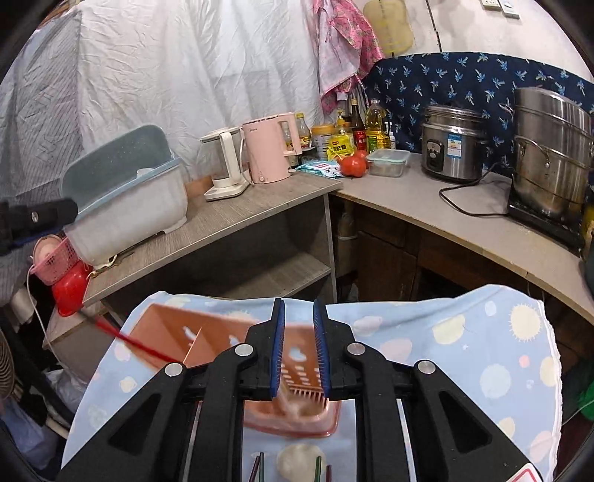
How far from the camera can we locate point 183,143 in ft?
2.31

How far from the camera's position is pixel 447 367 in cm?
20.9

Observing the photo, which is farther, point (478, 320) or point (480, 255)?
point (480, 255)

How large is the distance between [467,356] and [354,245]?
0.75 m

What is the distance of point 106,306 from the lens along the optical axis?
1.475 feet

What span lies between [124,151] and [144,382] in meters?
0.65

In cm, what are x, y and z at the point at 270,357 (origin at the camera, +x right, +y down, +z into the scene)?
(-1.0, 3.8, 7.4)

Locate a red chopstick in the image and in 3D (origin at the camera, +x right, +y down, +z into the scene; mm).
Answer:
(141,346), at (-148, 91, 165)

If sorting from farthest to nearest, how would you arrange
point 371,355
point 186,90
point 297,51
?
point 297,51 > point 186,90 > point 371,355

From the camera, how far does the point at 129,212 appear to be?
46.4 cm

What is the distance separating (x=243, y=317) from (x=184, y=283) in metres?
0.65

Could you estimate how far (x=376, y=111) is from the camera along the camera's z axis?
78.3 cm

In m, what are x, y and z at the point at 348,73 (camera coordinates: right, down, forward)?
(0.248, -0.870, 0.874)

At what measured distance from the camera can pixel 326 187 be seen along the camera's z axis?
2.151 ft

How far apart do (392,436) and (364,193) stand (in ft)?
2.19

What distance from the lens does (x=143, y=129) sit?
497 mm

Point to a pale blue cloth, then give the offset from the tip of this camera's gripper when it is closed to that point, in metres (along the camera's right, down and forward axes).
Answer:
(464,352), offset (0.208, 0.093, 0.084)

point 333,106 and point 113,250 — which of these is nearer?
point 113,250

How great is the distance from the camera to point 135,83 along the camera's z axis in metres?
0.48
